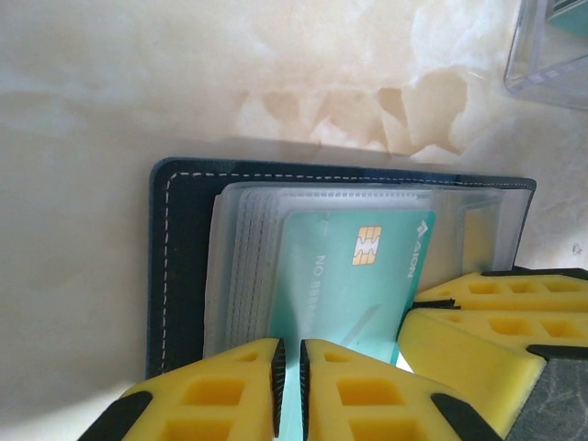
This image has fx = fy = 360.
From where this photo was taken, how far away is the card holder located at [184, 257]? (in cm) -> I'd say 8.0 cm.
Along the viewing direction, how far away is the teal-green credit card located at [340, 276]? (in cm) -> About 9.6 cm.
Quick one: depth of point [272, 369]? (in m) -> 0.079 m, roughly.
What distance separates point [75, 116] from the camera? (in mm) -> Estimated at 69 mm.
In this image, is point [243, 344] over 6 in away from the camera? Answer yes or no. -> no
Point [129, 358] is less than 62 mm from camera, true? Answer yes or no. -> no
